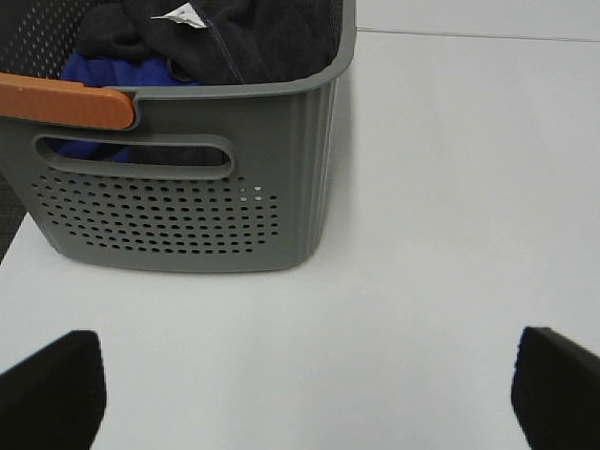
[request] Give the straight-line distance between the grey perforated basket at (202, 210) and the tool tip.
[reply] About 26 cm
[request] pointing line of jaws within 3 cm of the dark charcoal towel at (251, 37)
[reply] No
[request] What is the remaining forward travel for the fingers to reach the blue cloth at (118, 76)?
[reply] About 35 cm
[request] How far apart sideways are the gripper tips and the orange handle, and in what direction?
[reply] 14 cm left
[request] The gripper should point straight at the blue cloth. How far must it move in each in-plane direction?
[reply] 16 cm left / 4 cm up
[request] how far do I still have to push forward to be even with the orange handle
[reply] About 19 cm
